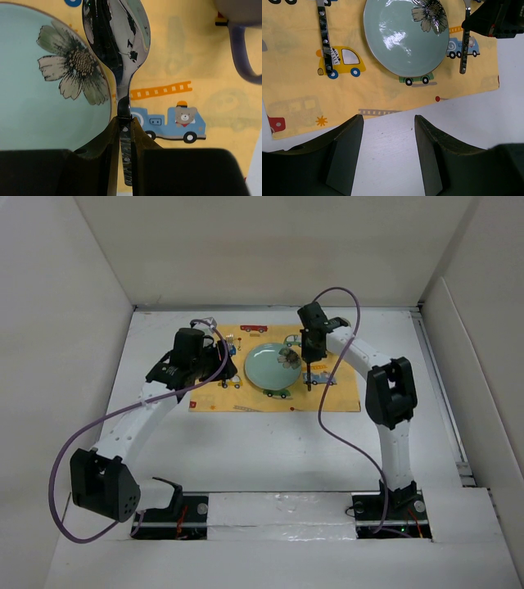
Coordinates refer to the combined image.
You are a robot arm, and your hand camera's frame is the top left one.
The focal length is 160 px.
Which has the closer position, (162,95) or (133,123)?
(133,123)

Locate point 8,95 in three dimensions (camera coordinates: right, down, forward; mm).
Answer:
(-152, -5, 196)

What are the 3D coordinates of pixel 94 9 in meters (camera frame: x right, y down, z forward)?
(-0.023, -0.055, 0.097)

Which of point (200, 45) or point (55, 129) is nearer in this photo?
point (200, 45)

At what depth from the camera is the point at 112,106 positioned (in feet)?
0.624

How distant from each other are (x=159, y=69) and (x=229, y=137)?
13.5cm

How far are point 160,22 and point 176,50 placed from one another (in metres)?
0.033

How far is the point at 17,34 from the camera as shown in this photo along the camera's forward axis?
0.168 m

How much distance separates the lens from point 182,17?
0.547 ft

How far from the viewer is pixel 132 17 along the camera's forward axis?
3.89 inches

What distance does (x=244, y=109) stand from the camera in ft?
0.660

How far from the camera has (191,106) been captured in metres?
0.202

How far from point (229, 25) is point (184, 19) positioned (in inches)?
1.71

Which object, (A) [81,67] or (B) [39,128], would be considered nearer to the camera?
(A) [81,67]

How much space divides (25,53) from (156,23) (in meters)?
0.147

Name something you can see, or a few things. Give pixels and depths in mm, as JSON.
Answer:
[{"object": "spoon", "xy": [116, 36], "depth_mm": 105}]

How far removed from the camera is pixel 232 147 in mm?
222

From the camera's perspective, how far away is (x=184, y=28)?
6.70 inches
